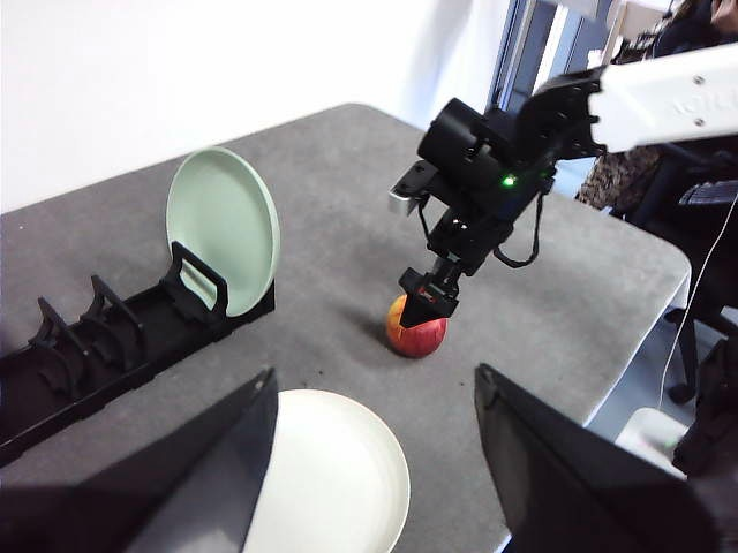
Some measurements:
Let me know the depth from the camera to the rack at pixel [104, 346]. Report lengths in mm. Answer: About 584mm.
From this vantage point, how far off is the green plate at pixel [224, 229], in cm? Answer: 64.5cm or so.
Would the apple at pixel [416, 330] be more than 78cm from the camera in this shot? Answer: no
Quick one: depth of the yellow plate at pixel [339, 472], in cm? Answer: I'd estimate 51.6cm.
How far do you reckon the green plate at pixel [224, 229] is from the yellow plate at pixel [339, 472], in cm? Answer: Somewhere around 32.0cm.
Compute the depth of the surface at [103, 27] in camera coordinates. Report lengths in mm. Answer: Looks like 743mm.
